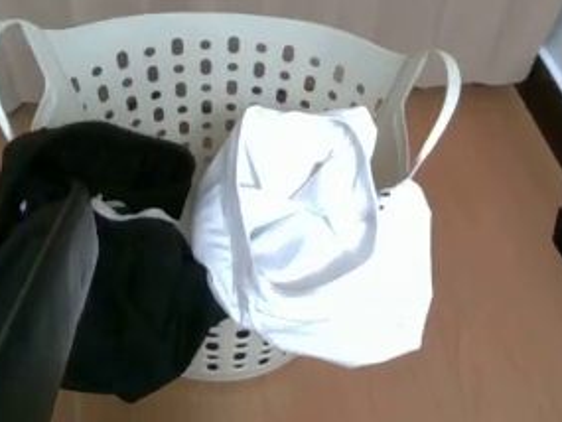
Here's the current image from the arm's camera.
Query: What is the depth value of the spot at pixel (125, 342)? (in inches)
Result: 20.6 inches
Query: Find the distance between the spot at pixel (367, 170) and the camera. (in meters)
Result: 0.564 meters
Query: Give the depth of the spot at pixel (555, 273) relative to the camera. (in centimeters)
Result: 99.3 centimeters
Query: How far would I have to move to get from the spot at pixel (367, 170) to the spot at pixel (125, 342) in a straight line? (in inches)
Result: 9.9 inches
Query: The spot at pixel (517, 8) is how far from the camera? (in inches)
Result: 42.6 inches
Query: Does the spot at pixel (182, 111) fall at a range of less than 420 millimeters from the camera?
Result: nope
